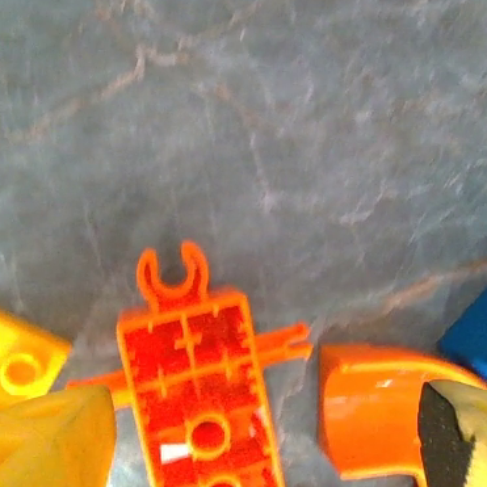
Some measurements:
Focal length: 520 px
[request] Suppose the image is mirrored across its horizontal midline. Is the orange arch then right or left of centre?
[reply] right
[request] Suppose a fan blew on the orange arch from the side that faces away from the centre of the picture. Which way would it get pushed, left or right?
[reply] left
